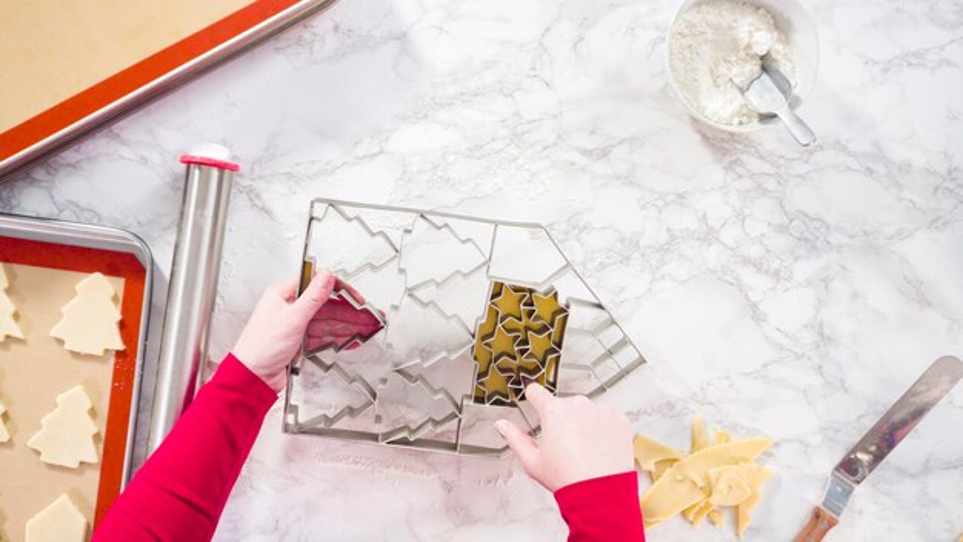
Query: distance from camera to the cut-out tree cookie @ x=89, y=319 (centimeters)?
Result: ~111.4 centimeters
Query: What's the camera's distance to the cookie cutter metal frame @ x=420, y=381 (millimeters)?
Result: ~1082 millimeters
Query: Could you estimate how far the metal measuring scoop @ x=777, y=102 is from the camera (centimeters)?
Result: ~111.1 centimeters
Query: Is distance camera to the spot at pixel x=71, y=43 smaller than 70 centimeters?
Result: no
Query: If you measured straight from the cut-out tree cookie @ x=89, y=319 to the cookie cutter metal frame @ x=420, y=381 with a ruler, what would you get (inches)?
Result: ~13.4 inches
